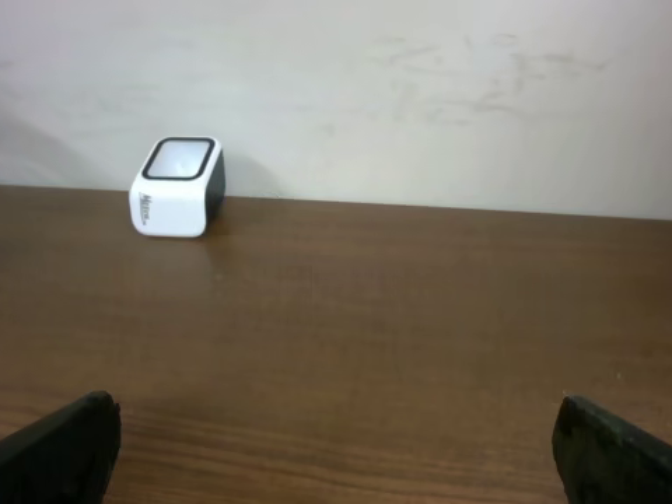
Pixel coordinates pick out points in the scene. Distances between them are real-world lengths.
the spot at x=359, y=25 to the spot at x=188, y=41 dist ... 21.3 centimeters
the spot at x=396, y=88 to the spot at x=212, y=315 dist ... 35.2 centimeters
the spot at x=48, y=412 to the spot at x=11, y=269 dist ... 24.0 centimeters
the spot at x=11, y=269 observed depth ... 47.7 centimeters
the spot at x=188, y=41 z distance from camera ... 56.1 centimeters
